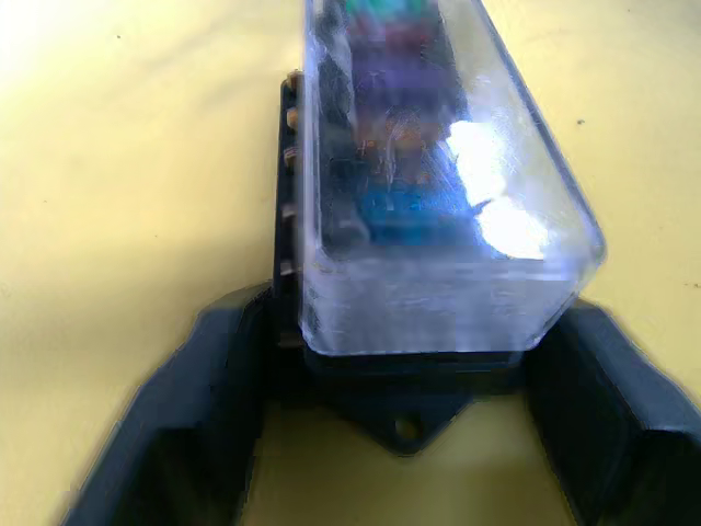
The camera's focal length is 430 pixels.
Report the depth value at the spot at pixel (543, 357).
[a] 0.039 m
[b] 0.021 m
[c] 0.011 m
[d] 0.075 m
d

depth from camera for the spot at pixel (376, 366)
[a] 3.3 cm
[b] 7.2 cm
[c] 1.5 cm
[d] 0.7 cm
b

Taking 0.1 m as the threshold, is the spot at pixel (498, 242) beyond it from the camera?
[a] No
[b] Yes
a

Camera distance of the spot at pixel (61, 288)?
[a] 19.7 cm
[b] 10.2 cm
b

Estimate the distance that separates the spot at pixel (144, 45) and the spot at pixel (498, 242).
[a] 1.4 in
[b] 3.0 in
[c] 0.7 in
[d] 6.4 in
d

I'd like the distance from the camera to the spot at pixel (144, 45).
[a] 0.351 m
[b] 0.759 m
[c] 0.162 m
c

